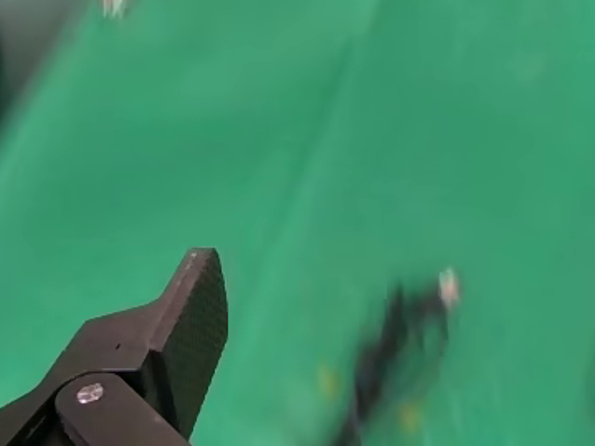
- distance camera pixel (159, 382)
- around 11.7 cm
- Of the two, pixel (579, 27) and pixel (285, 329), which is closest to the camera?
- pixel (285, 329)
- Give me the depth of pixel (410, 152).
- around 45.1 cm
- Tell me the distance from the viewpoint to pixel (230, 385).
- around 41.1 cm
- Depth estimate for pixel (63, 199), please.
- around 40.5 cm
